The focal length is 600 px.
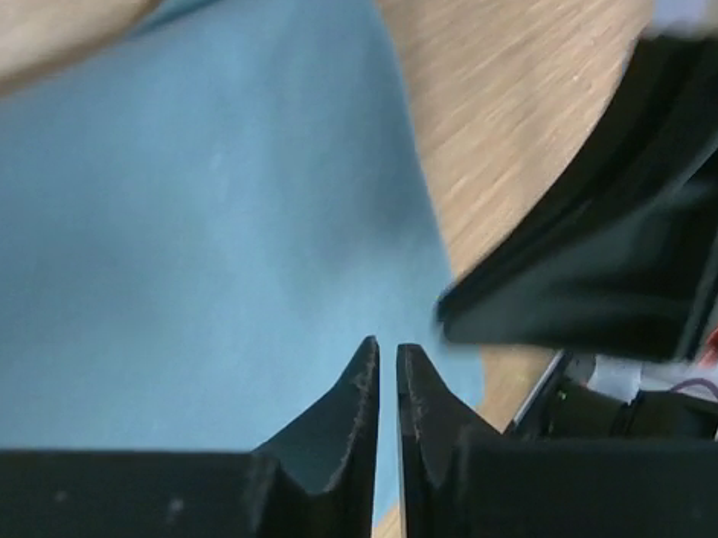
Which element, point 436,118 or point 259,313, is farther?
point 436,118

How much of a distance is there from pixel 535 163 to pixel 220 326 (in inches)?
11.13

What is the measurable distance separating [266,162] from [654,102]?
0.131 metres

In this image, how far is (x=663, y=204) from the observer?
17.0cm

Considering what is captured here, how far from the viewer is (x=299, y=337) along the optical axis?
24.8cm

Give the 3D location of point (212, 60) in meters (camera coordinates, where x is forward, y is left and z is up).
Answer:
(0.192, 0.046, 0.066)

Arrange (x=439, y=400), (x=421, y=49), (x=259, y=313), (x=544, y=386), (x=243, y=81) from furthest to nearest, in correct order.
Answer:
(x=544, y=386), (x=421, y=49), (x=259, y=313), (x=243, y=81), (x=439, y=400)

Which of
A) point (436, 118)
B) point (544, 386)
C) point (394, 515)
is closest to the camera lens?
point (436, 118)

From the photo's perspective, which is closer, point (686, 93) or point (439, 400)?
point (439, 400)

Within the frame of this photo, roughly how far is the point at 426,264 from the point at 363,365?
0.657 ft

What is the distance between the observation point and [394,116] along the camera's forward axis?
0.269 m

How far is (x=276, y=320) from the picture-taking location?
0.236 meters

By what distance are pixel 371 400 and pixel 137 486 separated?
72 millimetres

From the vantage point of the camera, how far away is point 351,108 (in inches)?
9.70

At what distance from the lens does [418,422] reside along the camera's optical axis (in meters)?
0.090

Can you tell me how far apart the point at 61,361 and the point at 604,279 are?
16.6 centimetres

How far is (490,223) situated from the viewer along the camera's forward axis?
1.255ft

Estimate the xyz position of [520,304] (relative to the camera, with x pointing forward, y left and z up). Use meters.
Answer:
(0.195, -0.054, -0.012)

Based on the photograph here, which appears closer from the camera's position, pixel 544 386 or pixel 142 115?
pixel 142 115

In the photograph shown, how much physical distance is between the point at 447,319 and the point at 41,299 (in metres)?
0.121

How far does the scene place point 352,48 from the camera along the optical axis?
240mm

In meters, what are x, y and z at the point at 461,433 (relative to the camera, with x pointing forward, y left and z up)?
(0.084, -0.015, -0.023)

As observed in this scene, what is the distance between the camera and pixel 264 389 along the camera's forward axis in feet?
0.776
